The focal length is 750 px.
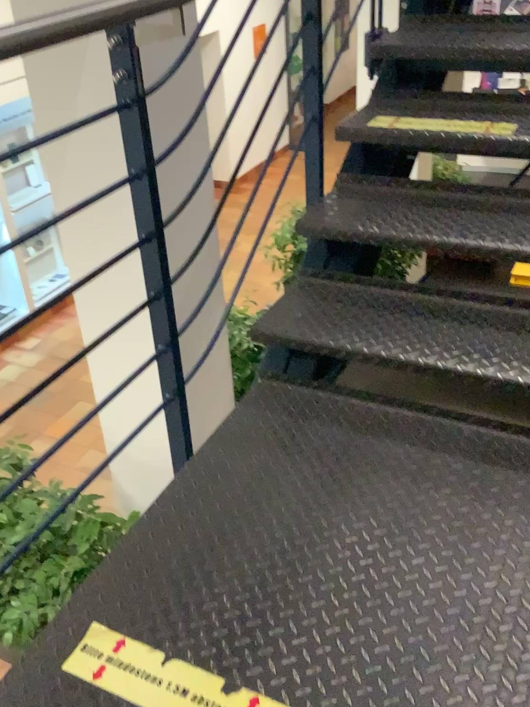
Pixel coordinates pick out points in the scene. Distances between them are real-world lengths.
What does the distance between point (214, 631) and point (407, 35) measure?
6.19 ft

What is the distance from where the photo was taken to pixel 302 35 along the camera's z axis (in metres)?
2.07

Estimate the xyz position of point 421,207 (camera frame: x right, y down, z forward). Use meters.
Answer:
(0.44, -0.41, 2.12)

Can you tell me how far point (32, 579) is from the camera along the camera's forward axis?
128 inches

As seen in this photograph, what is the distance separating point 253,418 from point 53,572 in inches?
70.4

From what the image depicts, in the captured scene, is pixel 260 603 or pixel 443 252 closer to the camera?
pixel 260 603

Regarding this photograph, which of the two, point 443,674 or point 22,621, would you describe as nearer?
point 443,674

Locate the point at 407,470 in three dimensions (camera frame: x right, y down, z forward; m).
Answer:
(0.32, 0.26, 1.69)

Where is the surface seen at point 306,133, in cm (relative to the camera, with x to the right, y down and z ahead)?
(12, -64, 218)

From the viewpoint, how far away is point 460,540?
1.50m

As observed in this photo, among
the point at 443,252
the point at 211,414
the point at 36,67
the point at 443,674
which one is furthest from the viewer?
the point at 211,414

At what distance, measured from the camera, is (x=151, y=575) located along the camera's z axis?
147cm

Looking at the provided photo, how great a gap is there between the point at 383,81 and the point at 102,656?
1928 mm

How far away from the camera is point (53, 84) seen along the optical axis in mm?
3066

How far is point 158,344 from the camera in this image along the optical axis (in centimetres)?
164

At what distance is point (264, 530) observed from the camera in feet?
5.10

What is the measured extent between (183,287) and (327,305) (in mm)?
1357

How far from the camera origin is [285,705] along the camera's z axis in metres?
1.22

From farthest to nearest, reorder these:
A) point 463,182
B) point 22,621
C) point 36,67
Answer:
point 22,621
point 36,67
point 463,182

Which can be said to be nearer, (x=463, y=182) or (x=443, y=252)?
(x=443, y=252)

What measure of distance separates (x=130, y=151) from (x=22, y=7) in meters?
1.78

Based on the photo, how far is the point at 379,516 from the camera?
61.8 inches

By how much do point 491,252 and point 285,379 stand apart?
61 cm
